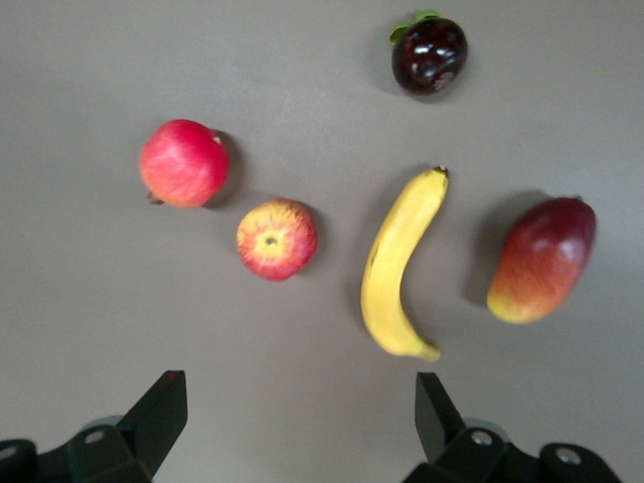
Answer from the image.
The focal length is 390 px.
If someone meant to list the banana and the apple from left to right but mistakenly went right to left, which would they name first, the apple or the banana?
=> The banana.
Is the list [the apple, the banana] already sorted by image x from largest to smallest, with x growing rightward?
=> No.
